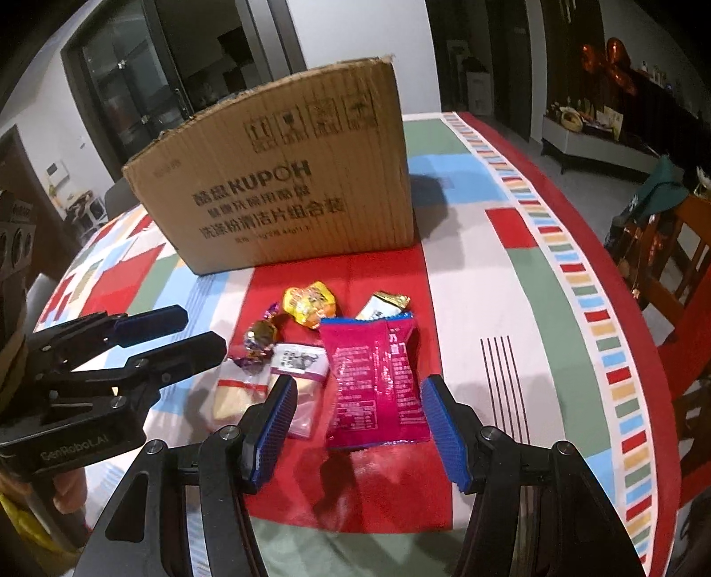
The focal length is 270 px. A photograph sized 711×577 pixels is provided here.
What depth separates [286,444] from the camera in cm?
14.5

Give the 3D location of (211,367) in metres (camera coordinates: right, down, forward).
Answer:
(-0.074, 0.031, 0.122)

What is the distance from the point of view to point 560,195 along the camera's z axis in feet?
0.750

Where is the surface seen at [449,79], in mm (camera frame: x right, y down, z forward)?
(1039, -2615, 2219)

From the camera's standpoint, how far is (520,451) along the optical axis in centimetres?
6.8

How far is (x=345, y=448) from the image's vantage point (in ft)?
0.453

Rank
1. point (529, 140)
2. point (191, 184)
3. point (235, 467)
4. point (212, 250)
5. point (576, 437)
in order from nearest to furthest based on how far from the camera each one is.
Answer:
point (235, 467) → point (576, 437) → point (191, 184) → point (212, 250) → point (529, 140)

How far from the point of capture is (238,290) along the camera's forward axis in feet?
0.772

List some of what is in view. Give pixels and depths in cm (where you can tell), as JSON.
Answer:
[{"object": "small white-gold wrapper", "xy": [383, 304], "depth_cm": 18.0}, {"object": "open cardboard box", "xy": [289, 187], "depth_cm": 17.4}, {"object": "pink packet", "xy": [373, 382], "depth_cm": 13.6}, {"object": "wooden chair", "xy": [667, 248]}]

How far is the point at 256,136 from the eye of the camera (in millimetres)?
141

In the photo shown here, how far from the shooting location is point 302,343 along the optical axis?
0.184 m

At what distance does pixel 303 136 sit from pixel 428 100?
1279mm

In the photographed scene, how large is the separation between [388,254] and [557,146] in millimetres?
2226

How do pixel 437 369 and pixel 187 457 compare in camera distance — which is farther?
pixel 437 369

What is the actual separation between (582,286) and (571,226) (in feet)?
0.260

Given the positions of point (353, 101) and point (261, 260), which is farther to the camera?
point (261, 260)

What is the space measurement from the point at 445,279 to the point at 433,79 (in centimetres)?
128.4

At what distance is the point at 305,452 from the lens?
0.140m
